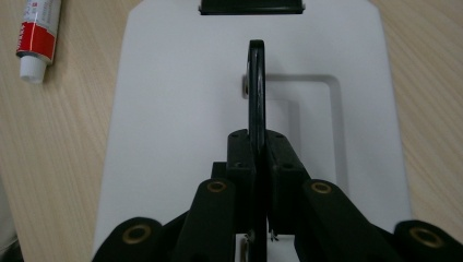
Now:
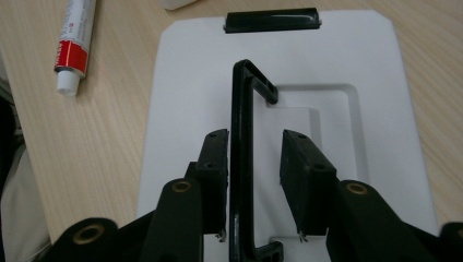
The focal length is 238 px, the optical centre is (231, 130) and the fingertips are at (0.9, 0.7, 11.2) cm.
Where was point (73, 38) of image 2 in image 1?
[36, 20]
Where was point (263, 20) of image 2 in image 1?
[242, 1]
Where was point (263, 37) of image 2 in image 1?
[242, 21]
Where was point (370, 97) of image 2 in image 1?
[352, 91]
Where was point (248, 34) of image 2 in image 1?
[226, 17]
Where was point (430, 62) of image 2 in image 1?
[414, 57]
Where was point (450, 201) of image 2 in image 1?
[426, 203]
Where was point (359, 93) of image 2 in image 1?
[342, 85]
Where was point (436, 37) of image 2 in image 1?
[421, 31]
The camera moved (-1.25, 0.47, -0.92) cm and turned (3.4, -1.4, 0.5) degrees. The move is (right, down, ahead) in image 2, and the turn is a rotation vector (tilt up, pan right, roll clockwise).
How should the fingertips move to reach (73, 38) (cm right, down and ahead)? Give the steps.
Match in image 1: (36, 20)
Lens distortion: small
With the camera's turn undone = (36, 20) rotated by (-3.4, 1.4, -0.5) degrees = (49, 40)
Disparity in x = 49 - 73 = -24 px
Pixels from centre = 49 - 231 = -182 px
Depth = (focal length × move right - pixels from centre × move ahead) / disparity = (238 × (-1.25) - (-182) × (-0.92)) / (-24) = (-297.5 - 167.44) / (-24) = -464.94 / (-24) = 19.4 cm
Right of the camera ≈ -13.0 cm
Down from the camera ≈ -7.6 cm
Offset = (right, down, depth) - fingertips = (-13.0, -7.6, 19.4) - (0.9, 0.7, 11.2) = (-13.9, -8.3, 8.2) cm
Between the fingers? no
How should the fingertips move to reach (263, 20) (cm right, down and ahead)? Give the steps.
Match in image 1: (242, 1)
Lens distortion: small
With the camera's turn undone = (242, 1) rotated by (-3.4, 1.4, -0.5) degrees = (246, 18)
Disparity in x = 246 - 263 = -17 px
Pixels from centre = 246 - 231 = 15 px
Depth = (focal length × move right - pixels from centre × move ahead) / disparity = (238 × (-1.25) - 15 × (-0.92)) / (-17) = (-297.5 - (-13.8)) / (-17) = -283.7 / (-17) = 16.7 cm
Right of the camera = (x - centre x) × depth / focal length = (263 - 231) × 16.7 / 238 = 2.2 cm
Down from the camera = (y - centre y) × depth / focal length = (20 - 130) × 16.7 / 238 = -7.7 cm
Offset = (right, down, depth) - fingertips = (2.2, -7.7, 16.7) - (0.9, 0.7, 11.2) = (1.3, -8.4, 5.5) cm
Between the fingers? no
